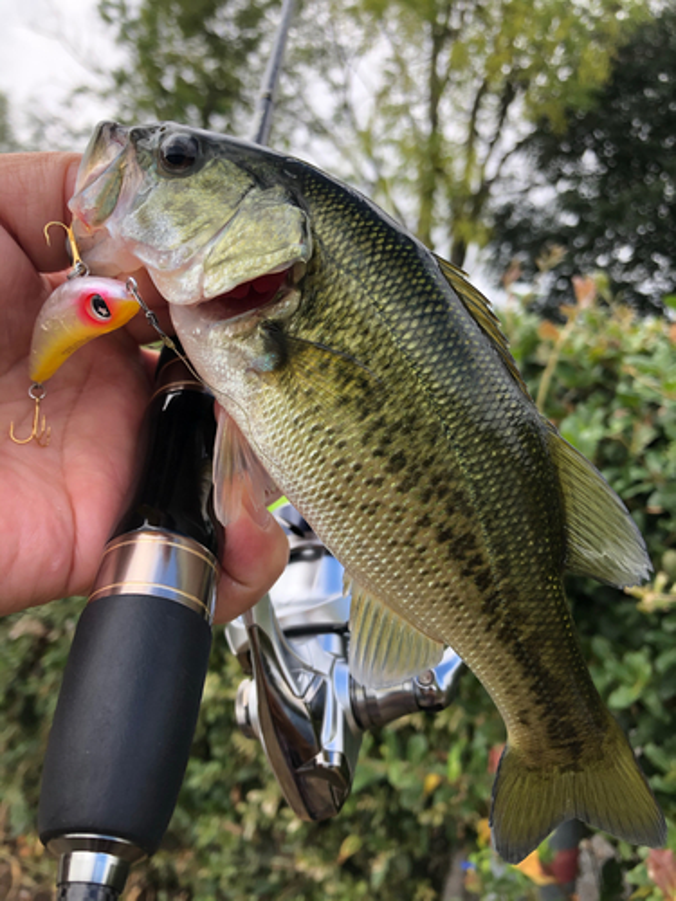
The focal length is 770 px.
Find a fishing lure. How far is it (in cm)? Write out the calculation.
Position in the image: (71, 327)
Opposite edges: (17, 442), (94, 278)
Apparent size = √((94 − 17)² + (442 − 278)²) = 181 px
Real size ≈ 4.6 cm
Distance from the camera = focal length × real size ÷ apparent size = 770 × 4.6 ÷ 181 = 19.6 cm
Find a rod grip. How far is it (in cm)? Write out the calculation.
Position in the image: (125, 719)
Opposite edges: (94, 833), (157, 597)
Apparent size = √((157 − 94)² + (833 − 597)²) = 244 px
Real size ≈ 5.4 cm
Distance from the camera = focal length × real size ÷ apparent size = 770 × 5.4 ÷ 244 = 17.0 cm
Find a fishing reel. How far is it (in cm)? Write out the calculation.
Position in the image: (316, 678)
Opposite edges: (287, 505), (338, 811)
Apparent size = √((338 − 287)² + (811 − 505)²) = 310 px
Real size ≈ 10.2 cm
Distance from the camera = focal length × real size ÷ apparent size = 770 × 10.2 ÷ 310 = 25.3 cm
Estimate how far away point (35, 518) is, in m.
0.213
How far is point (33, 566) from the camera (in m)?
0.212
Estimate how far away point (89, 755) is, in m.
0.164
